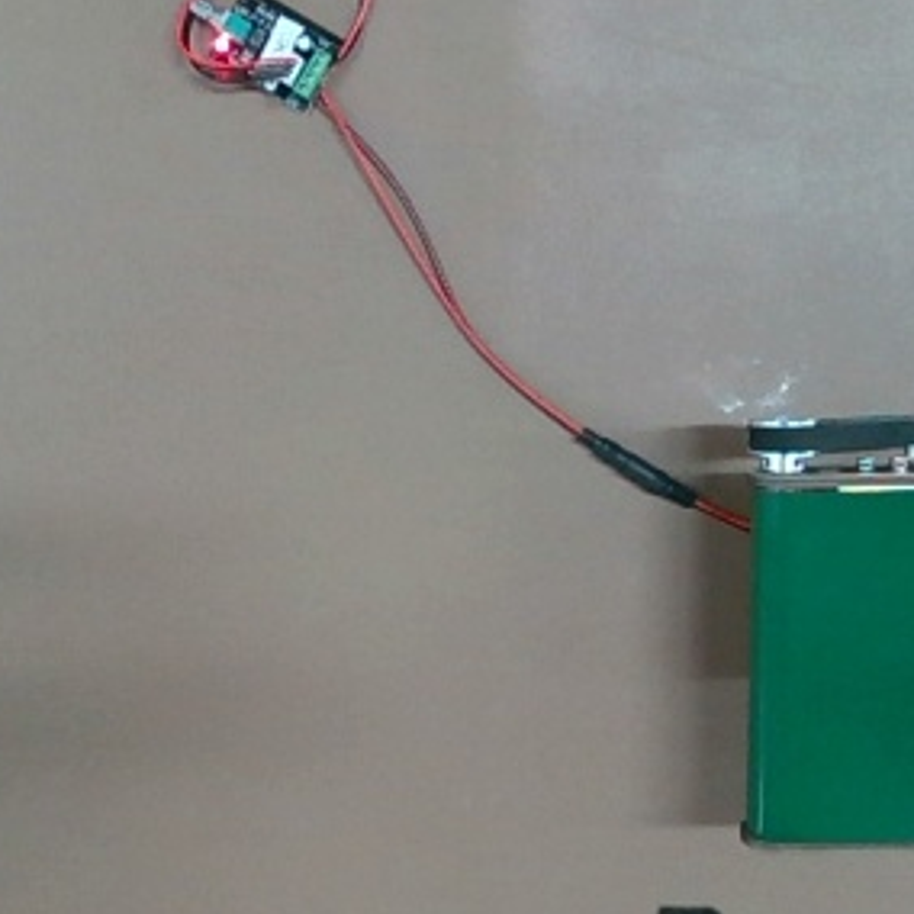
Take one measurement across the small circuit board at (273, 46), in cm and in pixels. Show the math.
True size ≈ 4.8 cm
Endpoints: (227, 18), (323, 77)
Apparent size = √((323 - 227)² + (77 - 18)²) = 113 px
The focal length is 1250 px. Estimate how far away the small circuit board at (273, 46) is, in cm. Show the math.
Distance = focal length × true size / apparent size = 1250 × 4.8 / 113 = 53.1 cm
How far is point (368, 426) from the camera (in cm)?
56.8
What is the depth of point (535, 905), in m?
0.60
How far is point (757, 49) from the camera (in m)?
0.54
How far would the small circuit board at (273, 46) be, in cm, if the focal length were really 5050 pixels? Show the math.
Distance = focal length × true size / apparent size = 5050 × 4.8 / 113 = 214.5 cm
